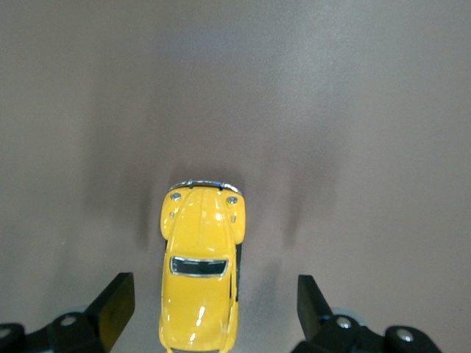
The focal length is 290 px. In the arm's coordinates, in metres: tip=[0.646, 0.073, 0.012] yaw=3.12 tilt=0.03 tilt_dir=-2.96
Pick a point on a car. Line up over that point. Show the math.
Car: pixel (200, 271)
Spot straight below the gripper: (218, 281)
Gap right in the image ≈ -0.008 m
Gap up in the image ≈ 0.016 m
Image right, in the arm's axes = (cos(yaw), sin(yaw)) = (cos(3.12), sin(3.12)) = (-1.000, 0.022)
Image up, in the arm's axes = (-sin(yaw), cos(yaw)) = (-0.022, -1.000)
Move = gap right × image right + gap up × image up = -0.008 × (-1.000, 0.022) + 0.016 × (-0.022, -1.000) = (0.008, -0.016) m
Target = tip + move = (0.646, 0.073) + (0.008, -0.016) = (0.654, 0.057) m
Distance to move = √(0.008² + (-0.016)²) = 0.018 m
Lined up before the move (within 0.02 m)? 0.018 < 0.02, so yes
